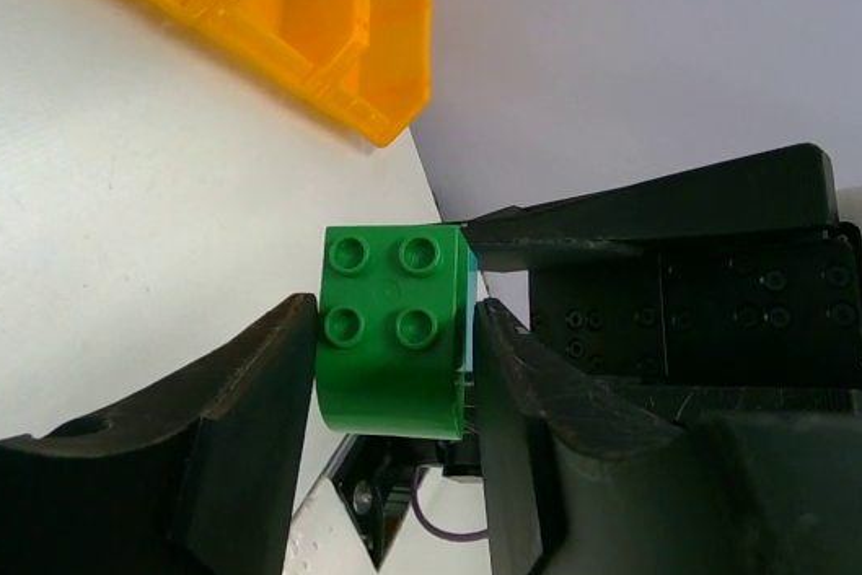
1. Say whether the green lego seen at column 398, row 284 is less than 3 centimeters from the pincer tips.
Yes.
